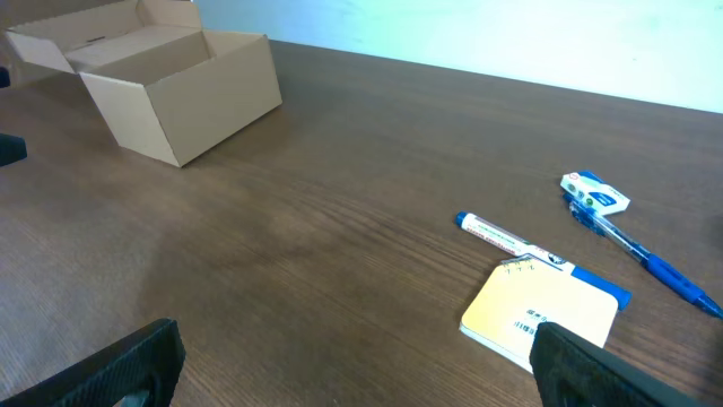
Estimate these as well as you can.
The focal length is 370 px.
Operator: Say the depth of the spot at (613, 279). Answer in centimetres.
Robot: 28.0
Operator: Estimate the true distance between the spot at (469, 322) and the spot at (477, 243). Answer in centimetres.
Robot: 8.7
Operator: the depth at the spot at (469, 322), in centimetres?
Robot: 25.1
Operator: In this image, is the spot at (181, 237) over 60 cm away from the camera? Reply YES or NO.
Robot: NO.
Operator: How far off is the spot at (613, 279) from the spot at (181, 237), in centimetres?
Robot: 37.4
